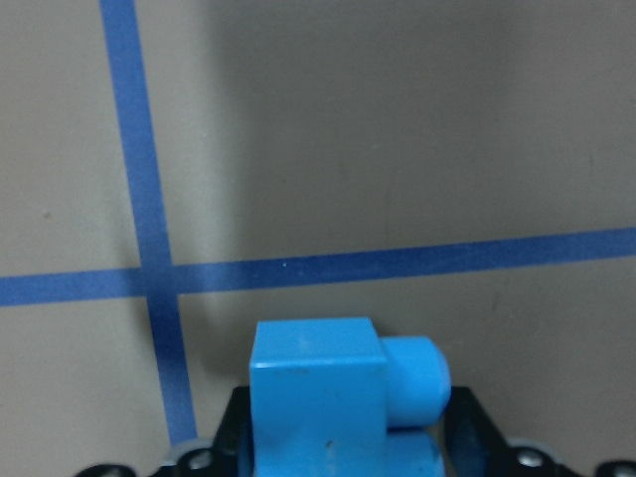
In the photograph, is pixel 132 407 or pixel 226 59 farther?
pixel 132 407

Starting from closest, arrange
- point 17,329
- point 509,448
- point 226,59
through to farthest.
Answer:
point 509,448 → point 226,59 → point 17,329

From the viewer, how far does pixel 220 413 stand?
0.18 m

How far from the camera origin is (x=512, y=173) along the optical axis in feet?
0.52

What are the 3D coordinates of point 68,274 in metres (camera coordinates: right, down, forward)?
(-0.090, 0.013, 0.161)

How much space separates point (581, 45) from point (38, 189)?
7.20 inches

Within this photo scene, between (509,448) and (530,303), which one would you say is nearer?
(509,448)

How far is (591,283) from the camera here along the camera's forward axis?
171 millimetres

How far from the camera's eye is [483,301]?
17.1 cm

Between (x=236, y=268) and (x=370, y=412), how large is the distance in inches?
2.62

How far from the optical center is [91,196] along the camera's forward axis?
0.508 ft

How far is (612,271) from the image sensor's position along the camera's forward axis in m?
0.17

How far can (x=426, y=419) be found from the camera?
0.14m

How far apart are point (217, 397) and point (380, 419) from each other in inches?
2.82

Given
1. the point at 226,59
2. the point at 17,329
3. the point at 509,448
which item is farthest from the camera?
the point at 17,329

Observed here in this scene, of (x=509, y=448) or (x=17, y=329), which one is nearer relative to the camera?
(x=509, y=448)

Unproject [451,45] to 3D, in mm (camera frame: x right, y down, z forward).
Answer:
(40, -61, 147)

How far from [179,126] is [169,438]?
0.12m

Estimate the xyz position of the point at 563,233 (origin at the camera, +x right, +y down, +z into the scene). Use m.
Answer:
(0.085, -0.002, 0.166)

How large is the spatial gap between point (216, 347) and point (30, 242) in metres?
0.07

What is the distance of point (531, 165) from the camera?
159 millimetres

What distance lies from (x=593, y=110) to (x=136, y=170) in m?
0.15

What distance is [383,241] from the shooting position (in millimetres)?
164
